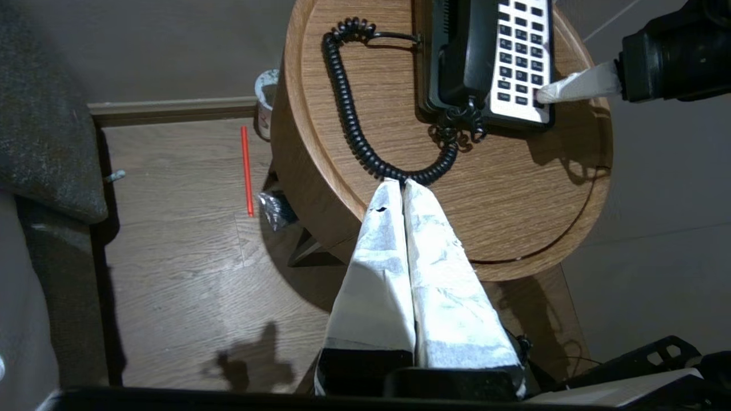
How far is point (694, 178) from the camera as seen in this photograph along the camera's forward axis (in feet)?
2.49

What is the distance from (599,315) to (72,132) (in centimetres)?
127.0

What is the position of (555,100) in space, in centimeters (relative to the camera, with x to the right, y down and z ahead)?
(19.0, -11.0, 36.8)

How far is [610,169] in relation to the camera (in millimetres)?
448

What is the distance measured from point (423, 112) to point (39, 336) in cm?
50.2

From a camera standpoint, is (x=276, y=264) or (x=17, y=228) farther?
(x=276, y=264)

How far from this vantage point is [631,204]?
2.919 feet

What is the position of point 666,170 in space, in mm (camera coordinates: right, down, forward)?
(661, -87, 806)

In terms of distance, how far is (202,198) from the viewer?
2.829 feet

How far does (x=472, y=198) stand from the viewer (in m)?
0.39

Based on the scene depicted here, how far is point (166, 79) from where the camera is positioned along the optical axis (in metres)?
0.75

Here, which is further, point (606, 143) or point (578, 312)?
point (578, 312)

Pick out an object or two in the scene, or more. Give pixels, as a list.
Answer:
- coiled cord (349, 109)

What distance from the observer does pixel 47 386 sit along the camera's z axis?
1.341 feet

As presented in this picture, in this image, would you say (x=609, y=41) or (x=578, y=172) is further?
(x=609, y=41)

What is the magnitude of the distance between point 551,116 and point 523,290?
79.3cm

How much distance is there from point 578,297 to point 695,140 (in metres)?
0.52

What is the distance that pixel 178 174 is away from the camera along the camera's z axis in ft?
2.82
